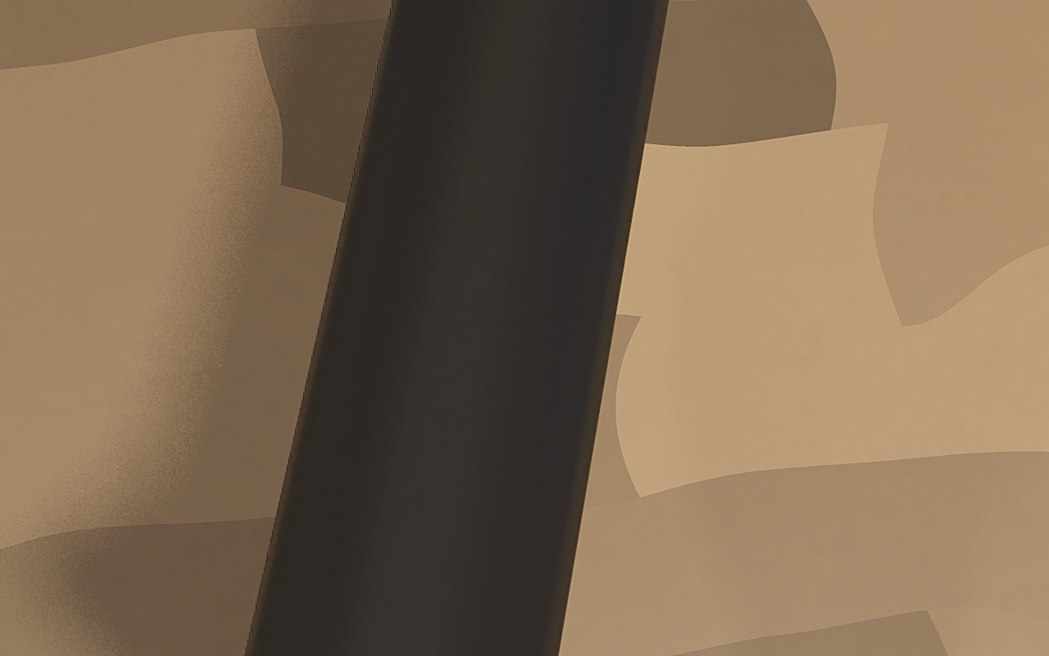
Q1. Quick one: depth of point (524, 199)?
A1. 16.7in

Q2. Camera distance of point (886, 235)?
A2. 27.2in

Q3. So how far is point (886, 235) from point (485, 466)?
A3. 11.8in

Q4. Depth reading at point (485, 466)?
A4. 15.9in

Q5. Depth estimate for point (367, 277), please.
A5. 16.6in

